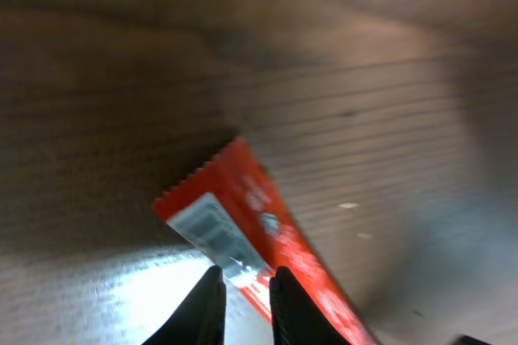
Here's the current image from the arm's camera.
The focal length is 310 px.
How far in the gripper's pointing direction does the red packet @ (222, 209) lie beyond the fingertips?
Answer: 0.011 m
